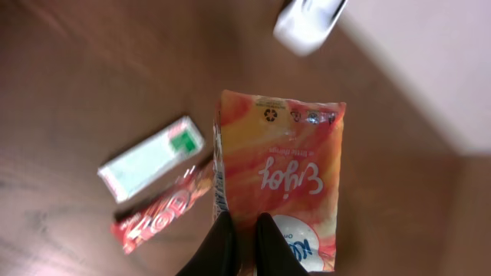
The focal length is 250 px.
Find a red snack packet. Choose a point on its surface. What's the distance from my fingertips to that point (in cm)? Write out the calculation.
Where the fingertips would meet: pixel (244, 226), depth: about 9.5 cm
Red snack packet: pixel (133, 229), depth: about 33.6 cm
Ahead = object depth - fingertip depth = 33.6 - 9.5 = 24.1 cm
Right of the fingertips: about -15.3 cm
Down from the fingertips: about 9.0 cm
Straight-line distance = sqrt(ahead^2 + right^2 + down^2) = sqrt(24.1^2 + (-15.3)^2 + 9.0^2) = 29.9 cm
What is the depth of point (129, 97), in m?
0.350
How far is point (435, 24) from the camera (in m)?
0.482
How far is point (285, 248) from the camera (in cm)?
6.6
